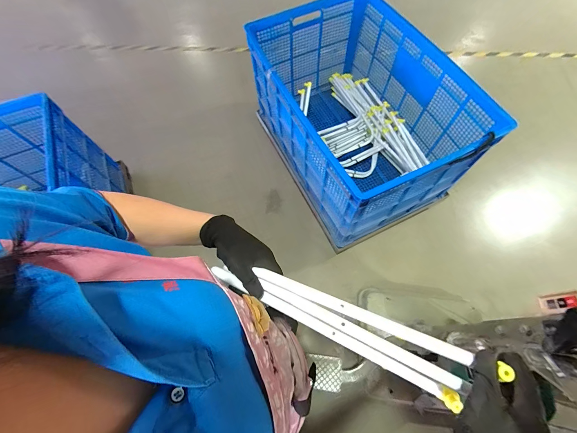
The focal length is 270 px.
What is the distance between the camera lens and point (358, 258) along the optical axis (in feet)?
4.872

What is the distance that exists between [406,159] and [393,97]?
0.397m

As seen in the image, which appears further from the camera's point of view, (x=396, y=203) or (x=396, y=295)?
(x=396, y=295)

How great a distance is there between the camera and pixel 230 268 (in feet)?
1.265

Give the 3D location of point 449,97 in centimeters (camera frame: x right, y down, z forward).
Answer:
(71.4, -52.9, 119.7)

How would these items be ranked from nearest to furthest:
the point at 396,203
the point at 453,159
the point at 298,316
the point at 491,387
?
the point at 491,387, the point at 298,316, the point at 453,159, the point at 396,203

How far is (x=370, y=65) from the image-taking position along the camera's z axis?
1600 mm

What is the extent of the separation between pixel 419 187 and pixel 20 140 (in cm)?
171.1

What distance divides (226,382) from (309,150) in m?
1.009

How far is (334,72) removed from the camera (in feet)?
5.746

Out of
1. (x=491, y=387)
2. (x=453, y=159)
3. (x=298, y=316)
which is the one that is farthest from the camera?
(x=453, y=159)

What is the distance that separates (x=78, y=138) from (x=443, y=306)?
1.984m

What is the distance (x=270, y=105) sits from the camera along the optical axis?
4.889ft

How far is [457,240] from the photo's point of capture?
60.39 inches

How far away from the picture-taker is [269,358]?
0.985 ft

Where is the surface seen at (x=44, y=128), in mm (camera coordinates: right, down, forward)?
(-1058, -384, 1173)

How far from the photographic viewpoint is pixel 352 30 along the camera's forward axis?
1527 millimetres

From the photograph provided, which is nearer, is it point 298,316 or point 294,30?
point 298,316

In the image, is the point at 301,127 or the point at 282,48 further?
the point at 282,48

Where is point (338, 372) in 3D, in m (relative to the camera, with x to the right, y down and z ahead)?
(0.207, 0.645, 1.116)

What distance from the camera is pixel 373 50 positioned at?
4.988 ft

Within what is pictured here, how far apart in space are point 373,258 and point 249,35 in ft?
4.142

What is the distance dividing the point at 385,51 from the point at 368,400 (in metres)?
1.751
